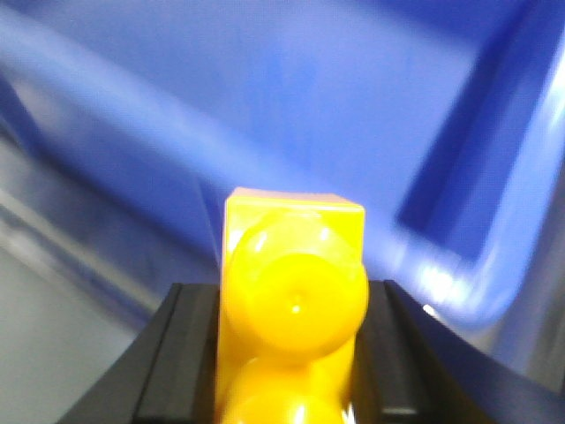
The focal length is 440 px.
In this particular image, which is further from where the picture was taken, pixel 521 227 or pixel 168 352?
pixel 521 227

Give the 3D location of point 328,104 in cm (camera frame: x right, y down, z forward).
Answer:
(4.8, -9.4, 44.8)

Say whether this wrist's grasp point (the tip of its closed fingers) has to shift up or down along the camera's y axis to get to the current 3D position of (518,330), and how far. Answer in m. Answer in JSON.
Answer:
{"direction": "down", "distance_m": 0.077}

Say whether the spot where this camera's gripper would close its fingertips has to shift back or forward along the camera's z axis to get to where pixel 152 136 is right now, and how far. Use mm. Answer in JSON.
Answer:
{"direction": "forward", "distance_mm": 85}

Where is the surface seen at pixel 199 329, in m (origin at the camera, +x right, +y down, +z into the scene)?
(-0.017, 0.028, 0.092)

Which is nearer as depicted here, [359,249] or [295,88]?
[359,249]

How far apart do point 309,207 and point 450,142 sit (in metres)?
0.373

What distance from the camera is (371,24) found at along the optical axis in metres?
0.494

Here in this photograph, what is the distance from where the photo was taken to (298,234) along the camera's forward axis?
0.083 m

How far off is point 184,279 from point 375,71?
11.75 inches

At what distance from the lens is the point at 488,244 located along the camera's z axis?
0.191 meters

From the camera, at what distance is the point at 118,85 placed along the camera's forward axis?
0.709 feet

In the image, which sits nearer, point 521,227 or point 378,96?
point 521,227

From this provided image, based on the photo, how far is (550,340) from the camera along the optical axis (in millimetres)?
351

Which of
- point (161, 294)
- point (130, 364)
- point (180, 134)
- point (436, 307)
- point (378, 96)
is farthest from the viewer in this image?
point (378, 96)

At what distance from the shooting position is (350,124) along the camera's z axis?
1.427 feet

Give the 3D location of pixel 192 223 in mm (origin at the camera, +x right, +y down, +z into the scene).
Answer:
(-62, 18, 305)

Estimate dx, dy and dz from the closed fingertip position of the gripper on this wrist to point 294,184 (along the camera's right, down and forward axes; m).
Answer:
(0.005, -0.035, 0.071)

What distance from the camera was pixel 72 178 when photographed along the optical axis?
37.8cm

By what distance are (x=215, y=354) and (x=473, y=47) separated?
0.450m

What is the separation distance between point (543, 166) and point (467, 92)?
0.279 meters

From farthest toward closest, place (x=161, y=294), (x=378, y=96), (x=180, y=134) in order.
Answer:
(x=378, y=96), (x=161, y=294), (x=180, y=134)

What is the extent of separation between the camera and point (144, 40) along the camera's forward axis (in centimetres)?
48.6

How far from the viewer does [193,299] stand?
104 millimetres

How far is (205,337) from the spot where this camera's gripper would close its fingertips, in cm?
3.4
